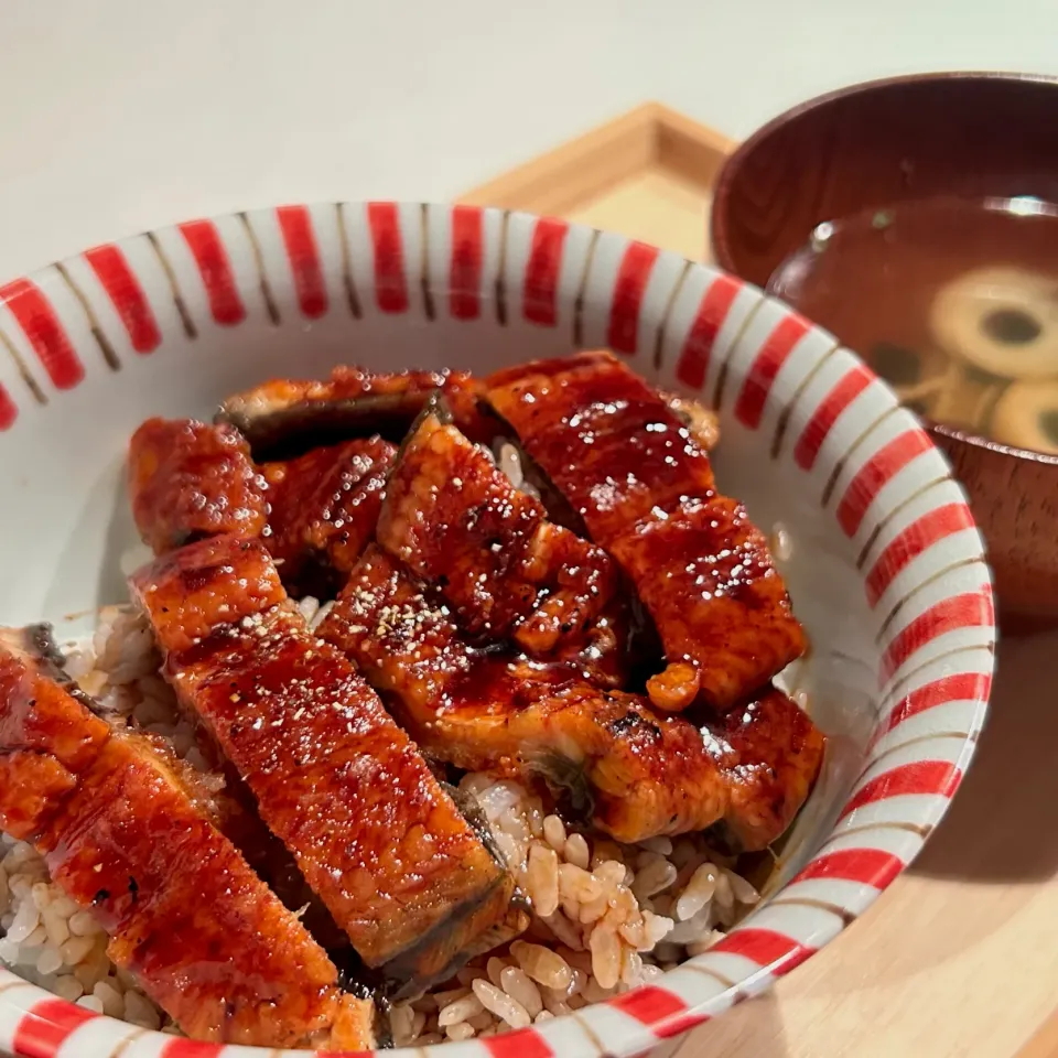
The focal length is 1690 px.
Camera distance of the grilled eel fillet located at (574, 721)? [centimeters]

25.7 centimeters

